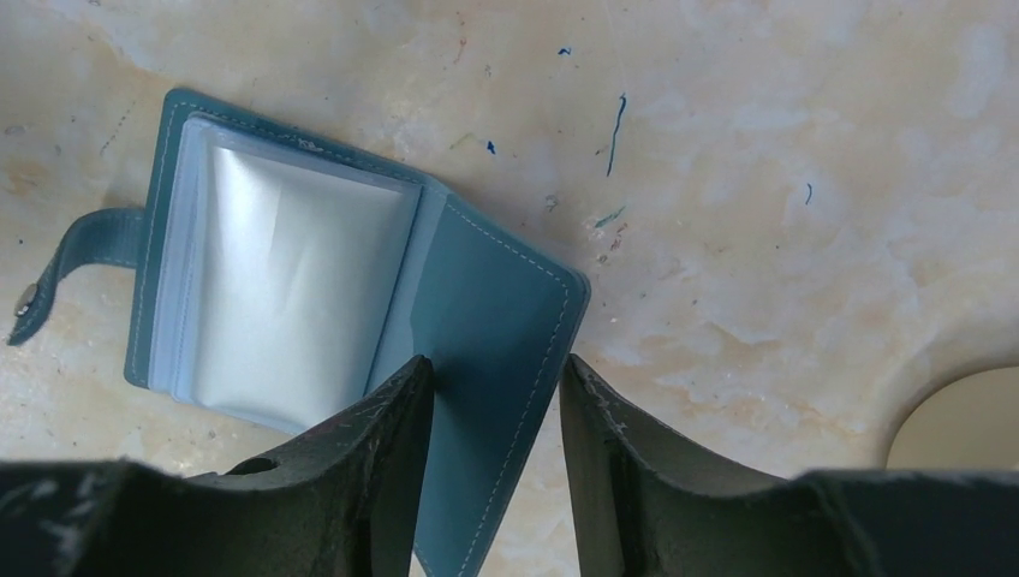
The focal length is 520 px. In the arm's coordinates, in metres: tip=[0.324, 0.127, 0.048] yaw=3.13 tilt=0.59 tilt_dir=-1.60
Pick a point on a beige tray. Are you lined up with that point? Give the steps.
Beige tray: at (961, 415)
Where the gripper would land: (496, 363)
Error right in the picture ≈ 0.156 m
Error up in the picture ≈ -0.025 m
Picture right, in the arm's axes = (cos(yaw), sin(yaw)) = (cos(3.13), sin(3.13)) = (-1.000, 0.012)
Picture up, in the arm's axes = (-sin(yaw), cos(yaw)) = (-0.012, -1.000)
Move = error right × picture right + error up × picture up = 0.156 × (-1.000, 0.012) + (-0.025) × (-0.012, -1.000) = (-0.156, 0.027) m
Goal = tip + move = (0.324, 0.127) + (-0.156, 0.027) = (0.168, 0.154) m
Length of the move = √((-0.156)² + 0.027²) = 0.158 m
Lined up (within 0.02 m)? 0.158 ≥ 0.02, so no
